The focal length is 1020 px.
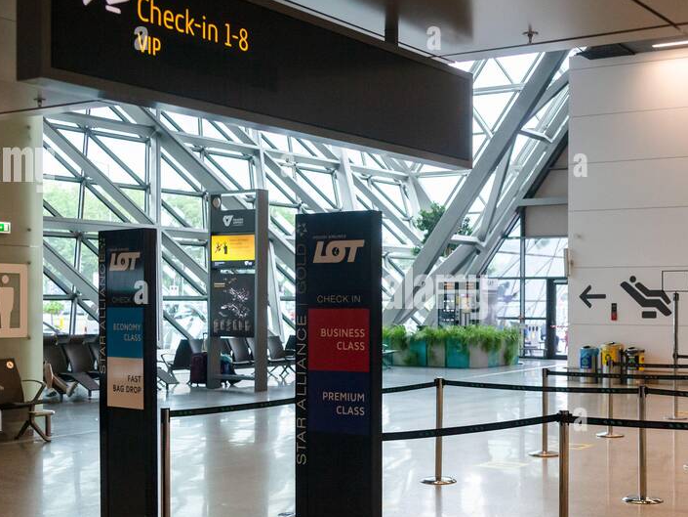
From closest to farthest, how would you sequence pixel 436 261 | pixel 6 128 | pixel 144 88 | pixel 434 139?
pixel 144 88, pixel 434 139, pixel 6 128, pixel 436 261

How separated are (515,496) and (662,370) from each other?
12.4m

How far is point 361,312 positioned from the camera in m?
5.26

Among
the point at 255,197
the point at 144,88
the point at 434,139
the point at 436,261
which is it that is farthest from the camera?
the point at 436,261

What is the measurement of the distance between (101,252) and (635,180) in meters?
16.9

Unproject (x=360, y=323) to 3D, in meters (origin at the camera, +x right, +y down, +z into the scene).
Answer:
(0.09, 0.34, 5.25)

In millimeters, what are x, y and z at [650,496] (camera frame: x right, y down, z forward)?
(2767, 2148, 8856)

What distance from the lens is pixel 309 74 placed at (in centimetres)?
577

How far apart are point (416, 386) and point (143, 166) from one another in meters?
16.6

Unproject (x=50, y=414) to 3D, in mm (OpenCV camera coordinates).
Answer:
(-3930, 2112, 13927)

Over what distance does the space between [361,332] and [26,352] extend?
34.0 ft

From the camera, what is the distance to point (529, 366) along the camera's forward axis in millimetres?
26921

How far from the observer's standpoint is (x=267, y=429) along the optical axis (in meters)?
14.5

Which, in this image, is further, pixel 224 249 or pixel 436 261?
pixel 436 261

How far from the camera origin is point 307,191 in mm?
30389

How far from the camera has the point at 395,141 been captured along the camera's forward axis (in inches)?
254

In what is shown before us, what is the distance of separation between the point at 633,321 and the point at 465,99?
15.9 m

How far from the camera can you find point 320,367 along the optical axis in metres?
5.37

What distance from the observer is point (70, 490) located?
10.0m

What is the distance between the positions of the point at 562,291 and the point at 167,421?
79.7 ft

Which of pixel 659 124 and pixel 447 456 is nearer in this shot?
pixel 447 456

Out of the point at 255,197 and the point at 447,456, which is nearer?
the point at 447,456

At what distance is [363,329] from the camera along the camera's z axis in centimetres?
523
